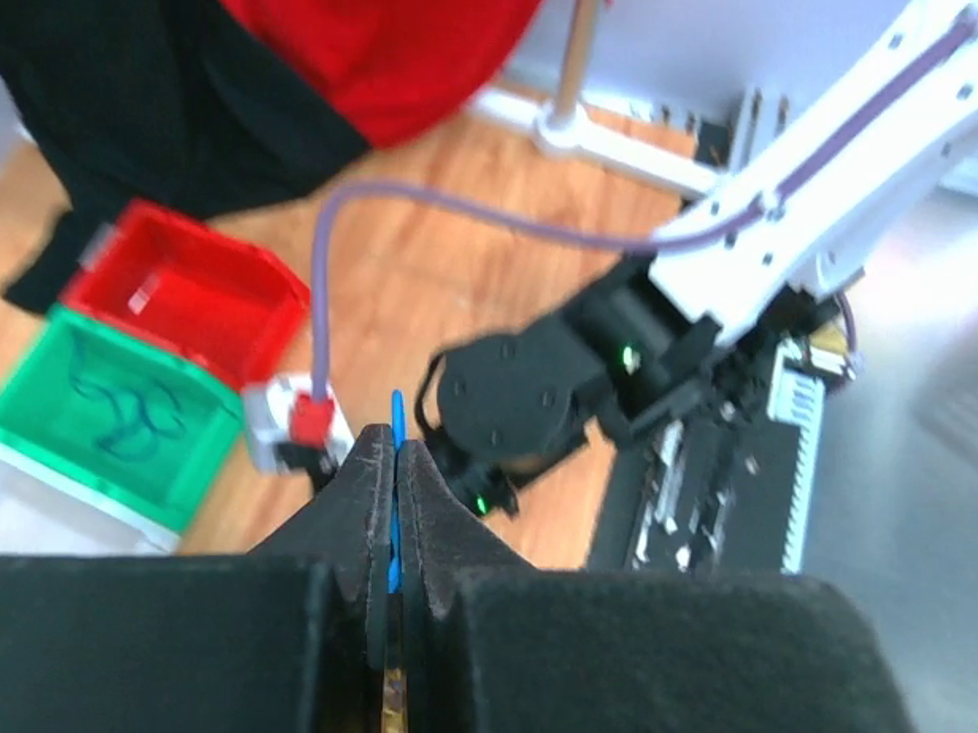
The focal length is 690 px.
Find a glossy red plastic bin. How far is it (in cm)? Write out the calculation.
Position in the image: (186, 287)
Edge pixels: (105, 248), (289, 339)
Span in pixels = sqrt((289 - 105)**2 + (339 - 248)**2) = 205 px
Real span ~ 18.2 cm
Depth = focal length * real span / span in pixels = 690 * 18.2 / 205 = 61.3 cm
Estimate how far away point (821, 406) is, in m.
0.623
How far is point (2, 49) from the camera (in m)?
0.526
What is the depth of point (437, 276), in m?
0.685
